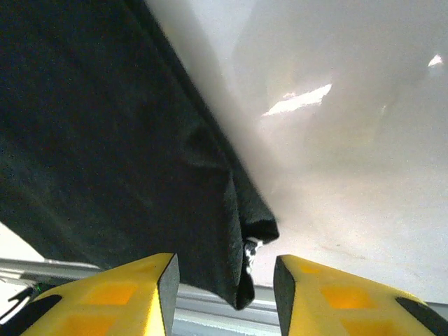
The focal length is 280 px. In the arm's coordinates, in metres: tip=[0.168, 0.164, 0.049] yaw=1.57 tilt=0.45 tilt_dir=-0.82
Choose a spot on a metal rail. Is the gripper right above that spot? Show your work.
Metal rail: pixel (204, 317)
Where the gripper would land: (253, 193)
Gap right in the image: about -0.038 m
Gap up in the image: about -0.222 m
Image right, in the arm's axes = (cos(yaw), sin(yaw)) = (cos(1.57), sin(1.57)) = (0.001, 1.000)
Image up, in the arm's axes = (-sin(yaw), cos(yaw)) = (-1.000, 0.001)
Move = gap right * image right + gap up * image up = -0.038 * (0.001, 1.000) + (-0.222) * (-1.000, 0.001) = (0.222, -0.038) m
New position = tip + move = (0.168, 0.164) + (0.222, -0.038) = (0.390, 0.126) m
Distance to move = sqrt(0.222^2 + (-0.038)^2) = 0.225 m
Lined up (within 0.02 m)? 0.225 >= 0.02, so no
